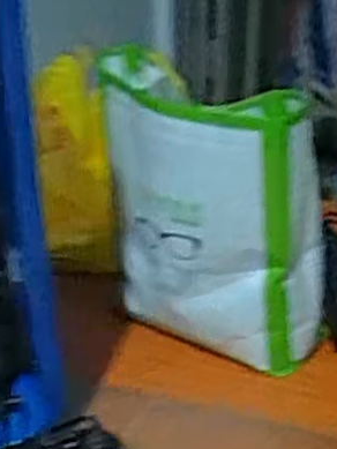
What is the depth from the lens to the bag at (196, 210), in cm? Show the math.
Edge pixels: (101, 52), (292, 370)
True size across the line of sight ~ 31.7 cm
Size in pixels = sqrt((292 - 101)**2 + (370 - 52)**2) = 371 px
Focal length ~ 830 px
Distance from the camera = focal length * true size / size in pixels = 830 * 31.7 / 371 = 70.9 cm
